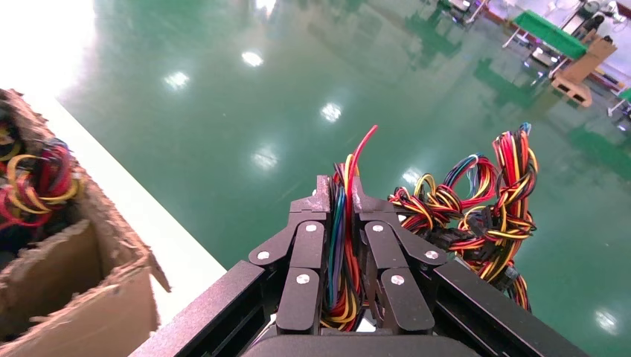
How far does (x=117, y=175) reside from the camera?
630mm

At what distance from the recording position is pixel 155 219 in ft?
1.944

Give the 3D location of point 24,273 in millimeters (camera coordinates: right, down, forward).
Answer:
(-276, 86, 303)

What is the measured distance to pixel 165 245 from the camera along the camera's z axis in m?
0.567

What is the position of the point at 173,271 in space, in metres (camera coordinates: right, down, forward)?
(-0.243, 0.150, 0.542)

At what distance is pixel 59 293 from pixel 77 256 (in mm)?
49

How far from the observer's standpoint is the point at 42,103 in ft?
2.285

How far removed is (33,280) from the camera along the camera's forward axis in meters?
0.316

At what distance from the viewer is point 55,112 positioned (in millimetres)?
696

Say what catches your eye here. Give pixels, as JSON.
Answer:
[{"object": "wires", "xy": [340, 245]}]

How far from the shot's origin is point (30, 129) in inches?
12.83

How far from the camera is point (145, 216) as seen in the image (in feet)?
1.937
